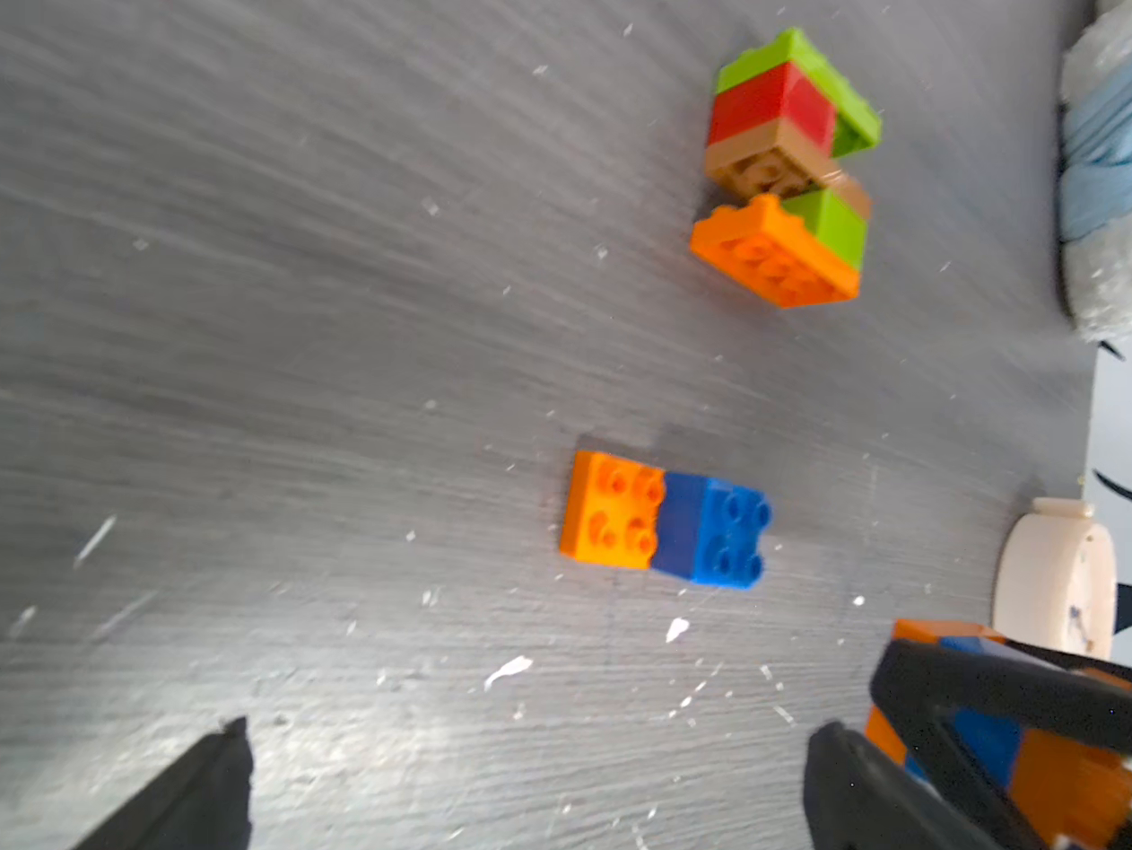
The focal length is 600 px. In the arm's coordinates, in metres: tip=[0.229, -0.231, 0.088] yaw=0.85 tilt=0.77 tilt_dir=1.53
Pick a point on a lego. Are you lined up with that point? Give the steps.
Lego: pixel (757, 244)
Spot straight below the gripper: (348, 639)
Error right in the image ≈ 0.138 m
Error up in the image ≈ 0.109 m
Image right, in the arm's axes = (cos(yaw), sin(yaw)) = (cos(0.85), sin(0.85)) = (0.660, 0.751)
Image up, in the arm's axes = (-sin(yaw), cos(yaw)) = (-0.751, 0.660)
Move = error right × image right + error up × image up = 0.138 × (0.660, 0.751) + 0.109 × (-0.751, 0.660) = (0.009, 0.176) m
Target = tip + move = (0.229, -0.231) + (0.009, 0.176) = (0.238, -0.055) m
Distance to move = √(0.009² + 0.176²) = 0.176 m
Lined up (within 0.02 m)? 0.176 ≥ 0.02, so no
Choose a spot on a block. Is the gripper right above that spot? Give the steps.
Block: pixel (607, 521)
Spot straight below the gripper: (348, 639)
Error right in the image ≈ 0.077 m
Error up in the image ≈ 0.023 m
Image right, in the arm's axes = (cos(yaw), sin(yaw)) = (cos(0.85), sin(0.85)) = (0.660, 0.751)
Image up, in the arm's axes = (-sin(yaw), cos(yaw)) = (-0.751, 0.660)
Move = error right × image right + error up × image up = 0.077 × (0.660, 0.751) + 0.023 × (-0.751, 0.660) = (0.034, 0.073) m
Target = tip + move = (0.229, -0.231) + (0.034, 0.073) = (0.263, -0.158) m
Distance to move = √(0.034² + 0.073²) = 0.081 m
Lined up (within 0.02 m)? 0.081 ≥ 0.02, so no
